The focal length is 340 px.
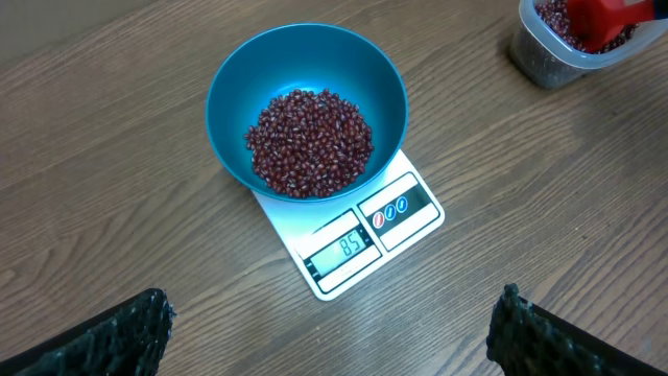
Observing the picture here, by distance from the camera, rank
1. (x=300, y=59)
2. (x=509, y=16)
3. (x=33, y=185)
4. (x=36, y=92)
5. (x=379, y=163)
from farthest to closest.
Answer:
(x=509, y=16), (x=36, y=92), (x=33, y=185), (x=300, y=59), (x=379, y=163)

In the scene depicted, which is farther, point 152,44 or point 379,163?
point 152,44

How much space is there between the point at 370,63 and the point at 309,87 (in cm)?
7.3

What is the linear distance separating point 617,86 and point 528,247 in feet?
0.802

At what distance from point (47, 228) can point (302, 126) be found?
0.940ft

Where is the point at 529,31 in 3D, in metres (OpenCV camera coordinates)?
(0.205, -0.166, 0.356)

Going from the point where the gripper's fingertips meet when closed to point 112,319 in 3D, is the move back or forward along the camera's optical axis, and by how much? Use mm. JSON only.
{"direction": "back", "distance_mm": 22}

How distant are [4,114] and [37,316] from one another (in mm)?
242

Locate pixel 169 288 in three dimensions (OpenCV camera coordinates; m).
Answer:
(-0.164, 0.098, 0.331)

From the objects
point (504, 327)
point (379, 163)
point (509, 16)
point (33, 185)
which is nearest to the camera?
point (504, 327)

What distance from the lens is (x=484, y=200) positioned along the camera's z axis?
36.3 centimetres

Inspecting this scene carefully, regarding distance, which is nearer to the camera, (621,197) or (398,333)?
(398,333)

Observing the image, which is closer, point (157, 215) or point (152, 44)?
point (157, 215)

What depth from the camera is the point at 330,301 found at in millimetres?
329

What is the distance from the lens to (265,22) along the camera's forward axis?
0.437 m

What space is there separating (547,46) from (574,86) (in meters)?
0.099

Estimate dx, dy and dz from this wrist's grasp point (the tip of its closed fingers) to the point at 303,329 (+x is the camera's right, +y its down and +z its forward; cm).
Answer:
(-3.0, 9.9, 22.5)

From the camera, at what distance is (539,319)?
7.5 cm

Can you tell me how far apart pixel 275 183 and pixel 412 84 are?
0.705ft

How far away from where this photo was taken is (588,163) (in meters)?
0.379

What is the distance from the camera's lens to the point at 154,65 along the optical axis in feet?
1.362

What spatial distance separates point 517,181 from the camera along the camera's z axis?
0.371 meters

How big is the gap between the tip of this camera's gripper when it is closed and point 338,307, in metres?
0.246

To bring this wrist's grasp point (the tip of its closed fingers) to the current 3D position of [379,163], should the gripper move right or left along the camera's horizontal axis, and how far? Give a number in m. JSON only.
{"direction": "right", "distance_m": 0.040}

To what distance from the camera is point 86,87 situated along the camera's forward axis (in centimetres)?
40.4

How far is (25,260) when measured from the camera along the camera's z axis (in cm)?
33.8

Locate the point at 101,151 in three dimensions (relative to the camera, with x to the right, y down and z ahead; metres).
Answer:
(-0.263, -0.042, 0.377)
